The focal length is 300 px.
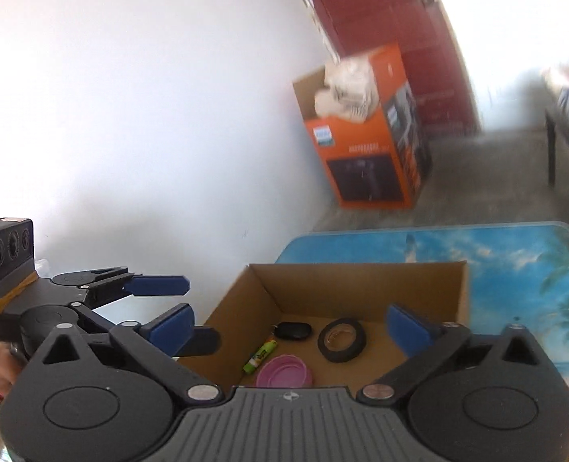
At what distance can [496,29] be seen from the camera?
1062 millimetres

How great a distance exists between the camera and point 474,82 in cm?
136.3

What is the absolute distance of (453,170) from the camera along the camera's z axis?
54.63 inches

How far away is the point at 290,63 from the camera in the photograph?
4.689 feet

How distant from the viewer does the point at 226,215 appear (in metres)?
1.13

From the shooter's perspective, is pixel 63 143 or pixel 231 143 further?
pixel 231 143

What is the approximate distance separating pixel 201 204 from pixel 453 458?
107.5 centimetres

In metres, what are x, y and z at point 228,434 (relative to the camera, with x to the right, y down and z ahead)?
(-0.010, 0.035, 0.043)

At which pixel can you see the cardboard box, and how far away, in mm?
(373,282), 336 mm

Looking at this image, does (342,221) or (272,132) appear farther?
(342,221)

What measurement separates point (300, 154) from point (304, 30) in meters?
0.84

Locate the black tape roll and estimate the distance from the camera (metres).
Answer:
(341,340), 0.379 metres

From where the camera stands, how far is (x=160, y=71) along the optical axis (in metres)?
0.89

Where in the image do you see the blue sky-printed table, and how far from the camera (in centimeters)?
(535, 282), 29.1 centimeters

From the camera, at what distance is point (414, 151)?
51.72 inches

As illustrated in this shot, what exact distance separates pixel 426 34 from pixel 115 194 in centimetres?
178.1

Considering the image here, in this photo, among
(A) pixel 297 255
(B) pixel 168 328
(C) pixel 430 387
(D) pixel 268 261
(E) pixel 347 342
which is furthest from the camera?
(D) pixel 268 261

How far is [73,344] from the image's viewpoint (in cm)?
6.3

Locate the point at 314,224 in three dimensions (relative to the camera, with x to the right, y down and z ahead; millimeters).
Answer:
(153, -31, 1542)

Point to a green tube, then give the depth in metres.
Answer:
[260, 357], 0.411 metres

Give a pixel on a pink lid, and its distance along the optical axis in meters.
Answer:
[283, 372], 0.375 meters

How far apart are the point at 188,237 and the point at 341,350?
0.78 meters
